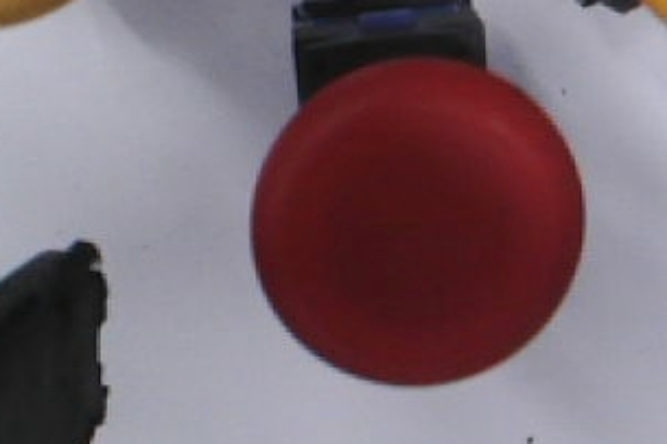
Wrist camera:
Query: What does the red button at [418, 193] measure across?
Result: 38 mm
